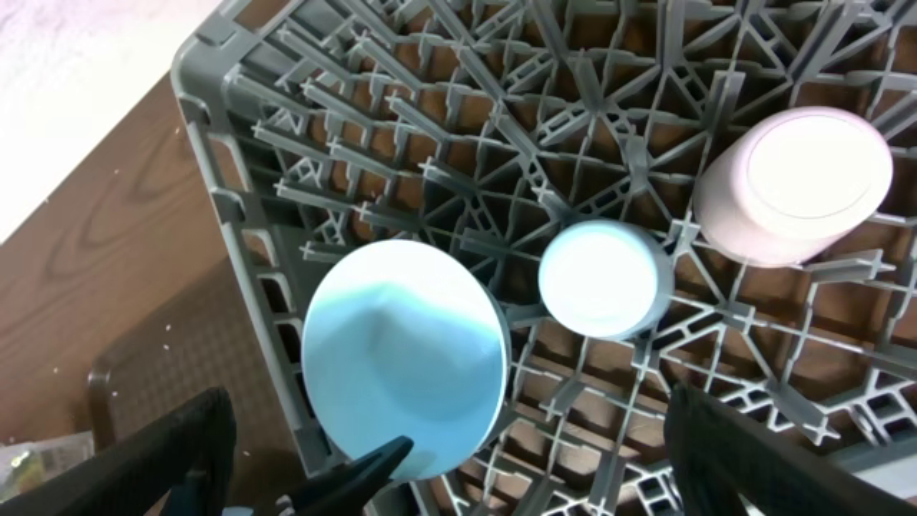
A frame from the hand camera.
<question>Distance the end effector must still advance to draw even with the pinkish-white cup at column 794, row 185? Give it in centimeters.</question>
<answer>11.9</answer>
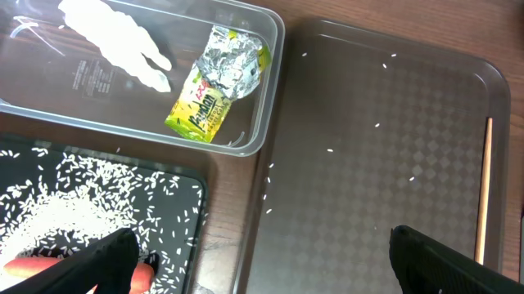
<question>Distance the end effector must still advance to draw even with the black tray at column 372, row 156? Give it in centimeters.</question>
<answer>21.1</answer>
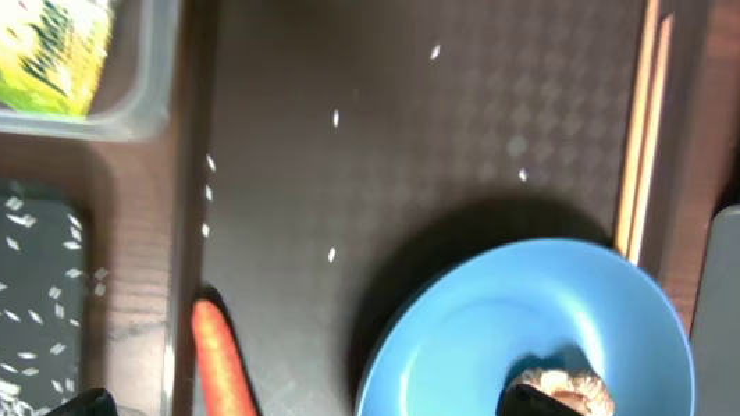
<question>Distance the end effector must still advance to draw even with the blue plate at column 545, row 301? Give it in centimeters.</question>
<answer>16.4</answer>
